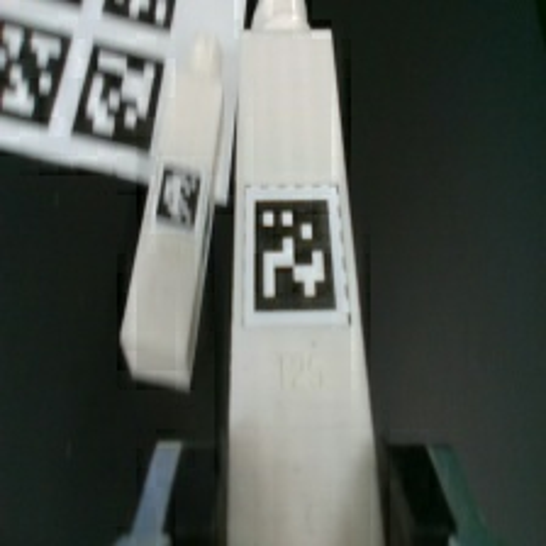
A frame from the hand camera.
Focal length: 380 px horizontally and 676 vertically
A grasp on the black-and-white square tag located at [118, 103] requires a jaw opening of about 46 mm.
The black-and-white square tag located at [118, 103] appears at a camera distance of 250 mm.
